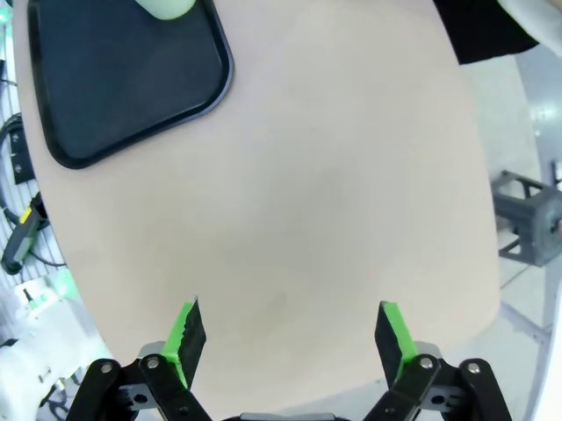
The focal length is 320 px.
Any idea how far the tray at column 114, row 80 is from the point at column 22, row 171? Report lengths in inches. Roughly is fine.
About 13 inches.
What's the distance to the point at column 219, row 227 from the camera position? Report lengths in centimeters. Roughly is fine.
About 37 centimeters.
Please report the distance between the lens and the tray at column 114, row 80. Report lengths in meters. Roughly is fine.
About 0.32 meters.
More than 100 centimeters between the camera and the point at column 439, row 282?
No.
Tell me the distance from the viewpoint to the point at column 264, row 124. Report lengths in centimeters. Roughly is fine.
About 35 centimeters.
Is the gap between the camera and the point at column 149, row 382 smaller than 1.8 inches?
No.
